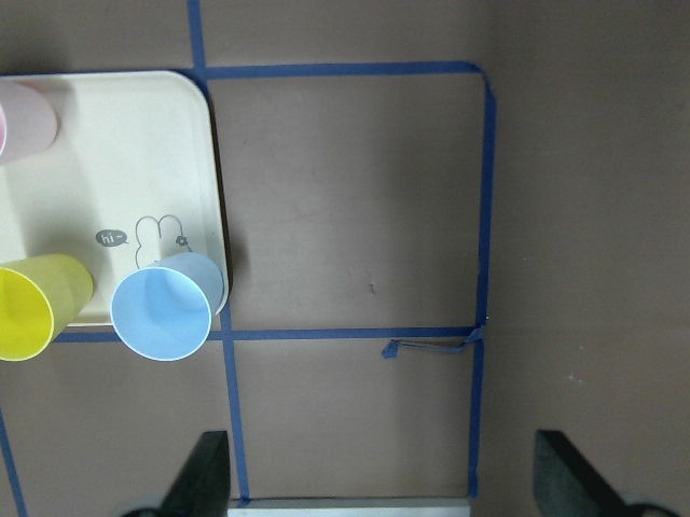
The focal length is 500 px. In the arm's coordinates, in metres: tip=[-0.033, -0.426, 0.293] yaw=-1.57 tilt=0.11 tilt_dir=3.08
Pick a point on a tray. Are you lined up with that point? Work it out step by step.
Tray: pixel (119, 196)
Going straight down, the gripper lands at: (365, 249)
Offset right in the picture ≈ -0.215 m
Offset up in the picture ≈ 0.053 m
Picture right, in the arm's axes = (cos(yaw), sin(yaw)) = (cos(-1.57), sin(-1.57)) = (0.001, -1.000)
Picture up, in the arm's axes = (-sin(yaw), cos(yaw)) = (1.000, 0.001)
Move = offset right × picture right + offset up × picture up = -0.215 × (0.001, -1.000) + 0.053 × (1.000, 0.001) = (0.053, 0.215) m
Goal = tip + move = (-0.033, -0.426) + (0.053, 0.215) = (0.020, -0.211) m
Distance to move = √(0.053² + 0.215²) = 0.221 m
Lined up (within 0.02 m)? 0.221 ≥ 0.02, so no
